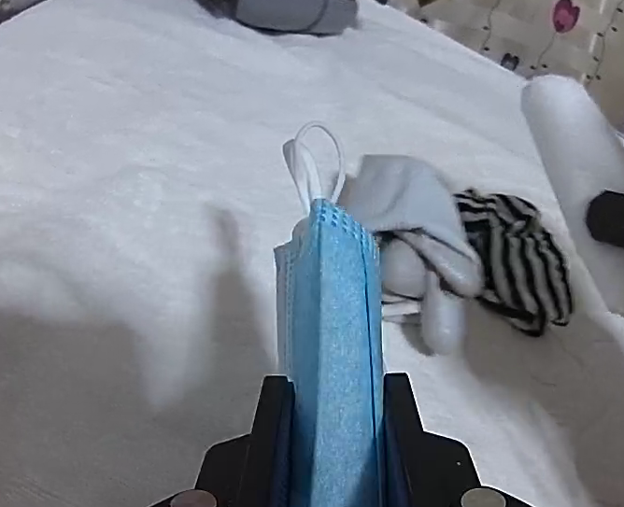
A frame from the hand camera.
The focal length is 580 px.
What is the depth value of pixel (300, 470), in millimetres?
96 mm
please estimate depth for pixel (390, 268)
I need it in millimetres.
216 mm
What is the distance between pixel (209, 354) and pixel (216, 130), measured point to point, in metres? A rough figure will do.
0.14 m
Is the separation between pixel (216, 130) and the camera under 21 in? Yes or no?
yes
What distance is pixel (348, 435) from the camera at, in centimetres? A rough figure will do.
10 cm
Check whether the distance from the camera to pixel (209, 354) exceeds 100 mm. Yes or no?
yes
